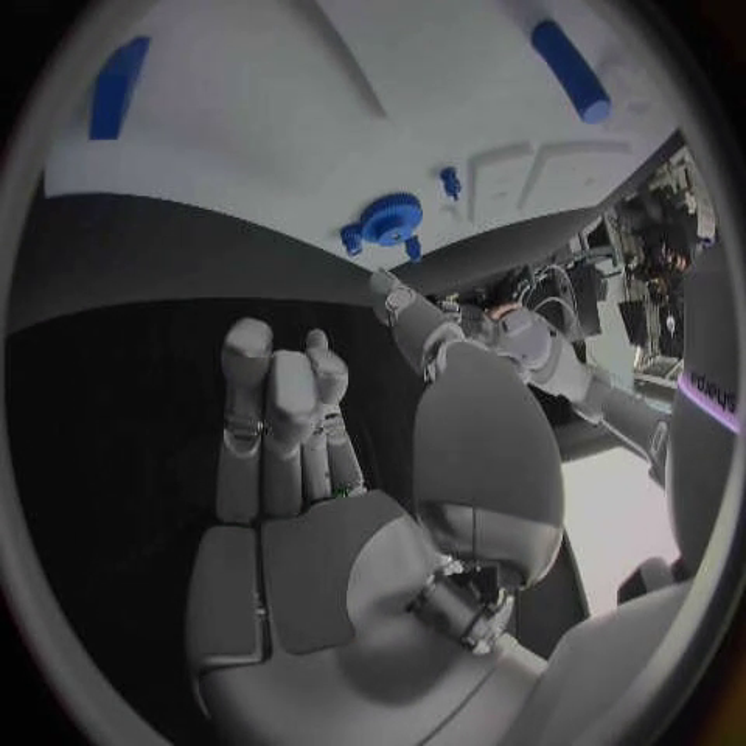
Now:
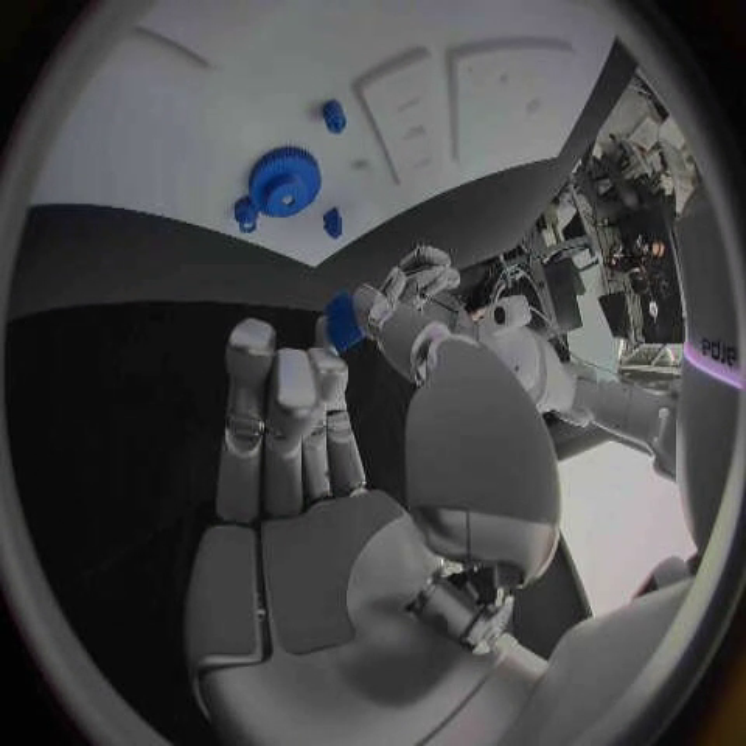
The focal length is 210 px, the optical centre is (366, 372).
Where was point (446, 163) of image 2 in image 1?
[512, 211]
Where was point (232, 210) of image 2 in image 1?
[338, 234]
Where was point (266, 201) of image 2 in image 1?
[379, 236]
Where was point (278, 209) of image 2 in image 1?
[386, 243]
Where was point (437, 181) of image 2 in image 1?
[500, 221]
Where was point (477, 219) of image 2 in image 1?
[520, 243]
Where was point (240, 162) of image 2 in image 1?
[361, 198]
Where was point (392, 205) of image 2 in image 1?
[458, 235]
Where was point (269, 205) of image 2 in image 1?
[380, 240]
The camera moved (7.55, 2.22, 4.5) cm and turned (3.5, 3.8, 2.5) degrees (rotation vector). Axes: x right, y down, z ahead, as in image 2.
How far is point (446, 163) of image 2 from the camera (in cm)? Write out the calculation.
In image 1: (512, 211)
Lens distortion: too large to triangulate
Estimated depth ≈ 17.2 cm
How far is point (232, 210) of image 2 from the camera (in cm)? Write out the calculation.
In image 1: (338, 234)
Lens distortion: too large to triangulate
Estimated depth ≈ 14.6 cm
